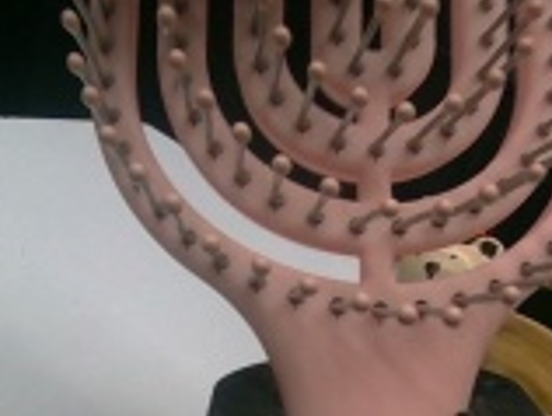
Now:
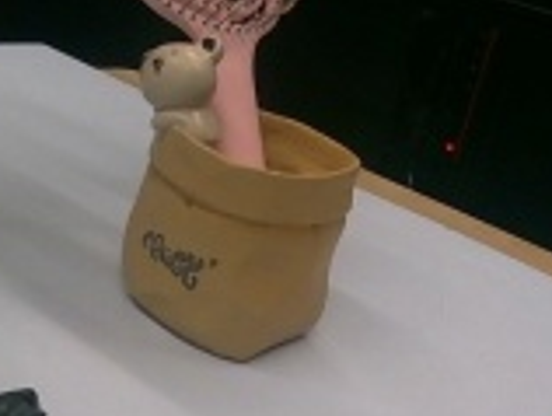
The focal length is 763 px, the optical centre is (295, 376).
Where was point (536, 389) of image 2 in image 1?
out of view
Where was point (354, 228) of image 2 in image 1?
hidden
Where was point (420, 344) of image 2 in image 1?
out of view
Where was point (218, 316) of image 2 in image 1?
out of view
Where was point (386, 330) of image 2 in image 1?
out of view
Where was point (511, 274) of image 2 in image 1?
out of view
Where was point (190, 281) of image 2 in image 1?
out of view
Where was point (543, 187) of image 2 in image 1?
out of view
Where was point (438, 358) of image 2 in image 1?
out of view
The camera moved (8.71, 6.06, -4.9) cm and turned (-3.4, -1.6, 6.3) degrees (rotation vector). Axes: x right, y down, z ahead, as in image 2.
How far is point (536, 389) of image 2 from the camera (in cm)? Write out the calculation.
In image 1: out of view, so can't triangulate
Depth: about 32.9 cm
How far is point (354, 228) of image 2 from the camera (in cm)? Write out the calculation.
In image 1: hidden, so can't triangulate
Depth: about 44.1 cm
